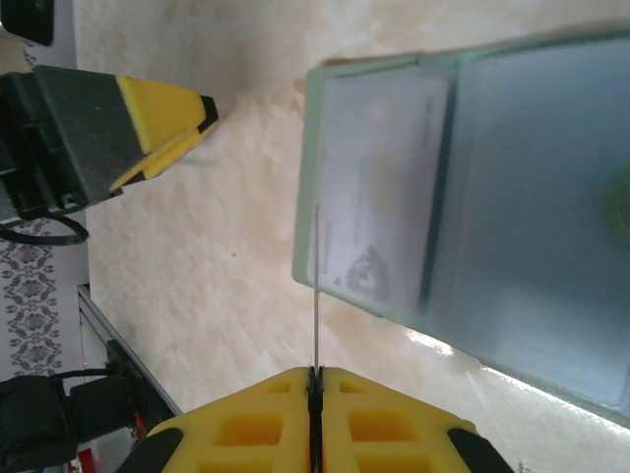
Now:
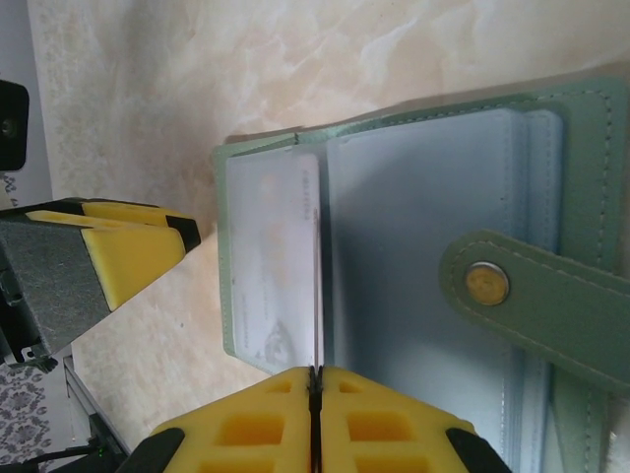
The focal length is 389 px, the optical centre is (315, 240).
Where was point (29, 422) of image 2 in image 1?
[42, 343]
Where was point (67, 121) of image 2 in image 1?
[106, 40]
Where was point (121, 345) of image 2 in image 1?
[153, 274]
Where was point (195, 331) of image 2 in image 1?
[250, 261]
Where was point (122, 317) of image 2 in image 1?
[157, 246]
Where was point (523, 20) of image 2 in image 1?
out of view
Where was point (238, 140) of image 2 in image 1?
[338, 63]
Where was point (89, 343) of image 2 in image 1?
[111, 271]
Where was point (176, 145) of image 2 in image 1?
[252, 68]
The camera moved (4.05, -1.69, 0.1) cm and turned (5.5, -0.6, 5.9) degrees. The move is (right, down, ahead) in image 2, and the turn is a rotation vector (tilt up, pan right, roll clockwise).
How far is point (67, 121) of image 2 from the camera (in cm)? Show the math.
In image 1: (106, 40)
Lens distortion: small
Corrected for the turn = (106, 40) rotated by (-5.5, 0.6, -5.9) degrees = (103, 107)
Disparity in x = 103 - 67 = 36 px
Pixels from centre = 103 - 315 = -212 px
Depth = (focal length · move right - pixels from centre · move ahead) / disparity = (389 · 4.05 - (-212) · 0.1) / 36 = (1575.45 - (-21.2)) / 36 = 1596.65 / 36 = 44.4 cm
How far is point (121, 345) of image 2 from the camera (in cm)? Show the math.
In image 1: (153, 274)
Lens distortion: small
Corrected for the turn = (153, 274) rotated by (-5.5, 0.6, -5.9) degrees = (162, 328)
Disparity in x = 162 - 121 = 41 px
Pixels from centre = 162 - 315 = -153 px
Depth = (focal length · move right - pixels from centre · move ahead) / disparity = (389 · 4.05 - (-153) · 0.1) / 41 = (1575.45 - (-15.3)) / 41 = 1590.75 / 41 = 38.8 cm
